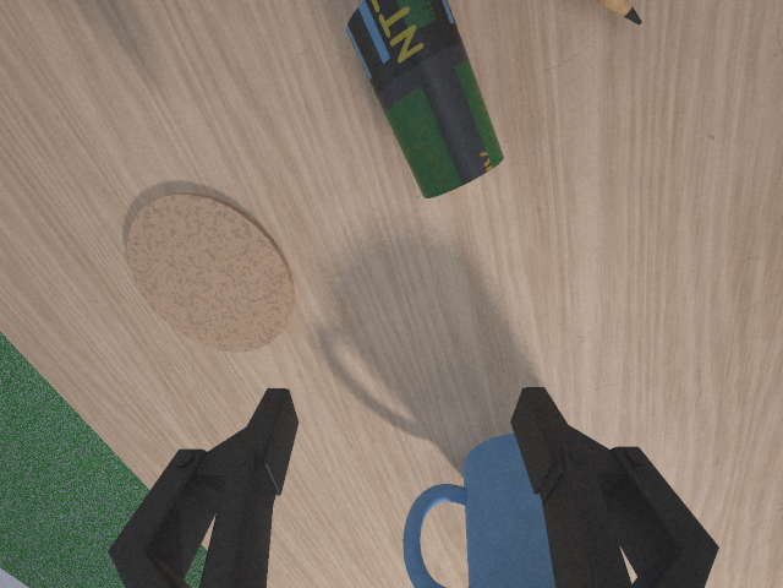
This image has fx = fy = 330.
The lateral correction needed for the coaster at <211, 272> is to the left.
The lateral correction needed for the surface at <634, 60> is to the right.
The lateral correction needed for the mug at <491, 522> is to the right.
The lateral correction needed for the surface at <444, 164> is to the right.
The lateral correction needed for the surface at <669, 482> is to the right.
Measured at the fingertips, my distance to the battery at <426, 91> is 10.3 centimetres.
